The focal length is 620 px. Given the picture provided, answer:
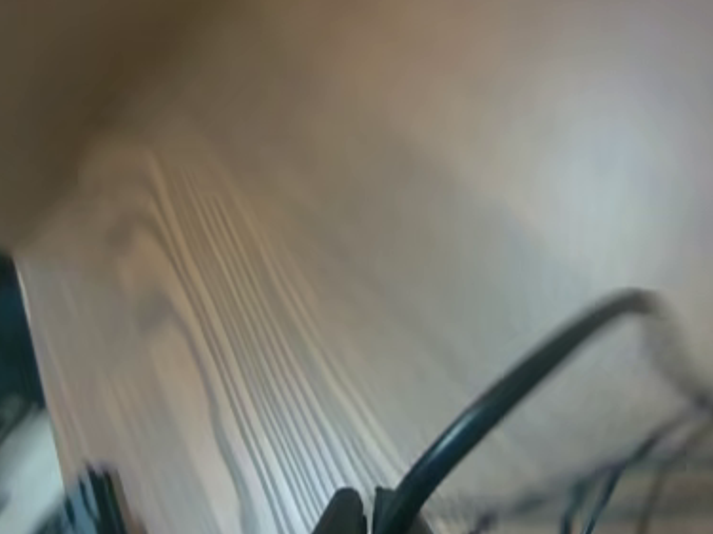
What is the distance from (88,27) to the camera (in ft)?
2.255

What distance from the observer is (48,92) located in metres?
0.706

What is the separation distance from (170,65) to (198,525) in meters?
0.495

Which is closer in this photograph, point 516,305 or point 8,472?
point 516,305

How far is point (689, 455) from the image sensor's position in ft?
0.818

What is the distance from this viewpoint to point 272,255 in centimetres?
46.3

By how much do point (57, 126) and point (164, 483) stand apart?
471 millimetres

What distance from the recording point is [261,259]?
47.1cm

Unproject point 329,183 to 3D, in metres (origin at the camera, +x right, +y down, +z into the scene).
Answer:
(-0.019, -0.060, 0.453)

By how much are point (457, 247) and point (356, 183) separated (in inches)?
4.14

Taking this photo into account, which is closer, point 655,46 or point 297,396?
point 655,46

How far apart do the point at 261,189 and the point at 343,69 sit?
11.5 cm

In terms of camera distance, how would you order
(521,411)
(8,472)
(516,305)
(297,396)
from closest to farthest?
(521,411) < (516,305) < (297,396) < (8,472)

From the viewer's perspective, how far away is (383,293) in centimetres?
38.4

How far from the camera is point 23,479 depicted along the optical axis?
2.125 meters

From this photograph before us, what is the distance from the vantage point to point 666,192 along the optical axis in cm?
29.7

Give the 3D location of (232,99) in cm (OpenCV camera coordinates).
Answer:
(-11.4, -15.4, 58.0)

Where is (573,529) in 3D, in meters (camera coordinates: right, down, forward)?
(0.097, 0.117, 0.266)

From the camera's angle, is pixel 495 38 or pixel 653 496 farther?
pixel 495 38

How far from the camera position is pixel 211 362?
46.5cm

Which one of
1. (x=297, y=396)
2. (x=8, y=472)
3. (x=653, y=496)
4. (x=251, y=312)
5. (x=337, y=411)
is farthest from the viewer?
(x=8, y=472)

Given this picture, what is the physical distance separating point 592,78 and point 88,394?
1.583 ft

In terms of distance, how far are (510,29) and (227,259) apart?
0.269 meters
